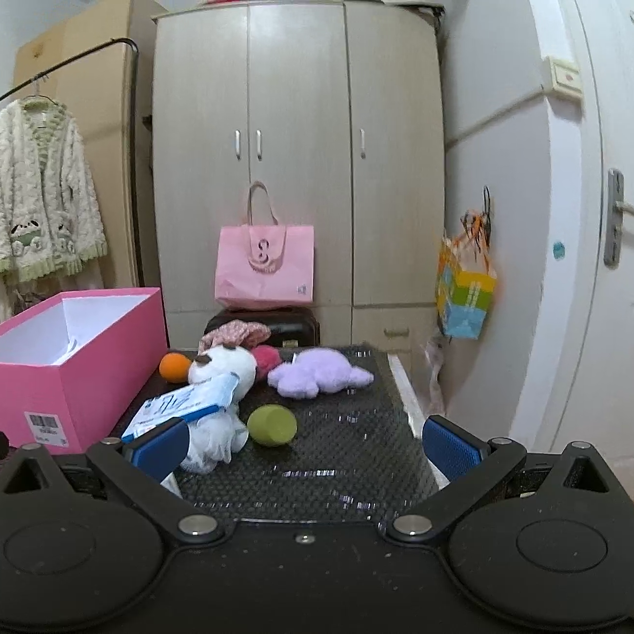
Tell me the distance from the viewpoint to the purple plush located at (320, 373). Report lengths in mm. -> approx. 433 millimeters
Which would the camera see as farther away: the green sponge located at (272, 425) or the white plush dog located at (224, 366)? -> the white plush dog
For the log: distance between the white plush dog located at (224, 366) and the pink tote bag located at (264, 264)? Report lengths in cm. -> approx. 78.3 centimeters
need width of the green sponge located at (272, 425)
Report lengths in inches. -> approx. 1.9 inches
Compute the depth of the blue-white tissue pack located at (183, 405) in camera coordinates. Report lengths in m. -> approx. 0.344 meters
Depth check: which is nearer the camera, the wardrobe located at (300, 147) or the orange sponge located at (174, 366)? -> the orange sponge
